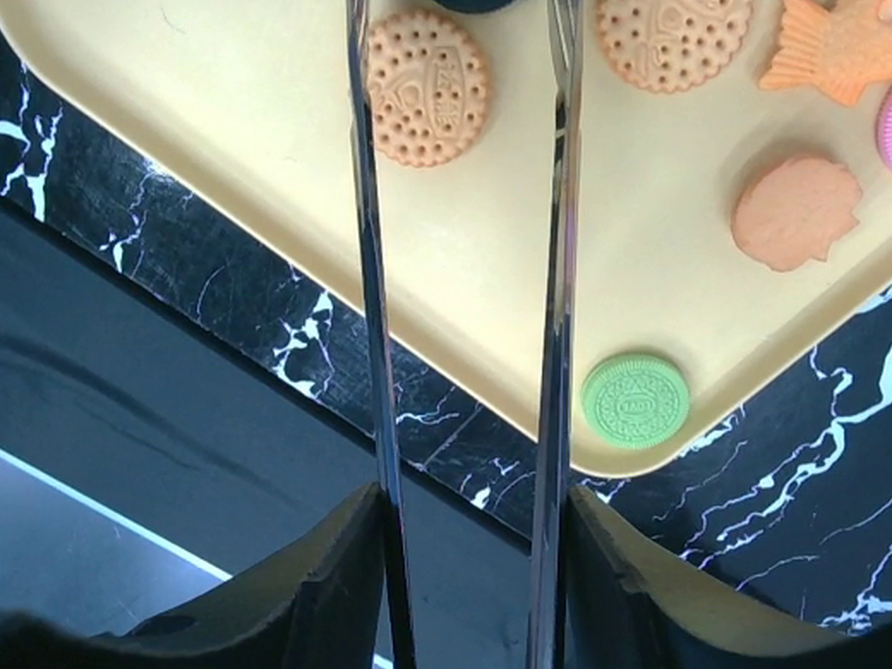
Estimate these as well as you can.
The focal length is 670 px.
The tan cookie at (429, 90) is to the right of the end effector, true? Return a boolean.
Answer: false
How far are the pincers' tips from the yellow fish at (879, 35)? (Unit: inches) Roughly is fine.
Answer: around 7 inches
I need to center on the tray at (223, 86). Shift left or right?
Answer: left
